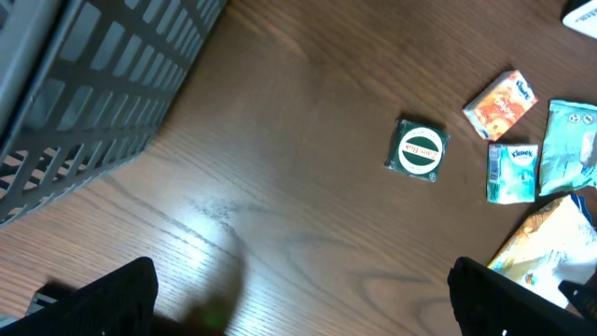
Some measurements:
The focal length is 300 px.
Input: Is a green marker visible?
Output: no
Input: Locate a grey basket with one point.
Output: [84, 84]
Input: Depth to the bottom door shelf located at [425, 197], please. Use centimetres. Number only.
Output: bottom door shelf not found
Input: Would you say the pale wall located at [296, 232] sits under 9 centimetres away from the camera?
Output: pale wall not visible
